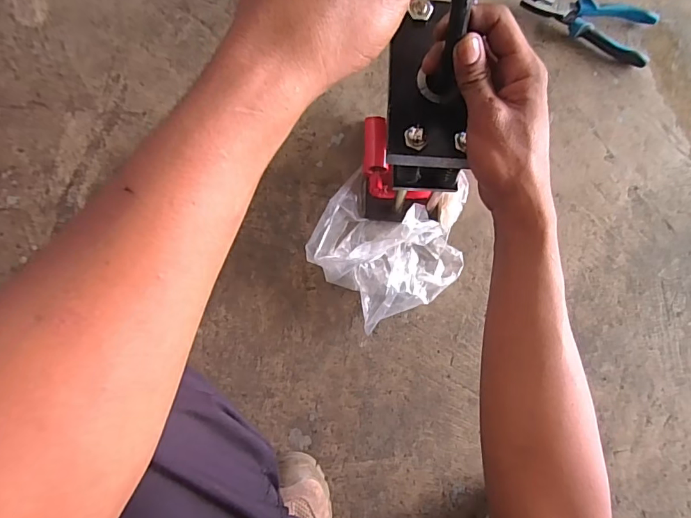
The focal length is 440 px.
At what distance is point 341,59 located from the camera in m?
0.21

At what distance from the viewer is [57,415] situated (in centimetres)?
16.9

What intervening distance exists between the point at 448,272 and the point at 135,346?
447 mm

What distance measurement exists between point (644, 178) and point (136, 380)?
0.68 meters

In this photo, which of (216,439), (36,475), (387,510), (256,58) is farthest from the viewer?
(387,510)

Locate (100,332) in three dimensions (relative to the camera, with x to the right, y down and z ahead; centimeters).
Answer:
(-8.9, 2.9, 17.7)

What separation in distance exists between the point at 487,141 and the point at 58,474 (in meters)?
0.30

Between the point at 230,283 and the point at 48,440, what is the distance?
1.448ft

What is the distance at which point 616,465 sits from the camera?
54.7 cm

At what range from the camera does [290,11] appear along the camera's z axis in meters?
0.19

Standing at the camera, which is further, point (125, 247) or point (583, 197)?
point (583, 197)

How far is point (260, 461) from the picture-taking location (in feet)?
0.90

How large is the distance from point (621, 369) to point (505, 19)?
491 mm

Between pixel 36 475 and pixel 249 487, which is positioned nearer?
pixel 36 475

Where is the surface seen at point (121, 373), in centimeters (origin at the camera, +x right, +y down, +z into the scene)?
(-8.5, 4.6, 18.2)

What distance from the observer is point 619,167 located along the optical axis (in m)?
0.60

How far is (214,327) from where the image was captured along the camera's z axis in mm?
596

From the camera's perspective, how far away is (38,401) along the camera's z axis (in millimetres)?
167

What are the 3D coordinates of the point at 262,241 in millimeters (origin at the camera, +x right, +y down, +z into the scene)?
(-103, -19, 609)

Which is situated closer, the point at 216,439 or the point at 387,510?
the point at 216,439

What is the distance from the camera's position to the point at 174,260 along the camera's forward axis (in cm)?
18.8

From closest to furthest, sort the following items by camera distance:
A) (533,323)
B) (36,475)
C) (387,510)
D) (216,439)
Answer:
(36,475), (216,439), (533,323), (387,510)

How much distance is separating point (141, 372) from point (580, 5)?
709 mm
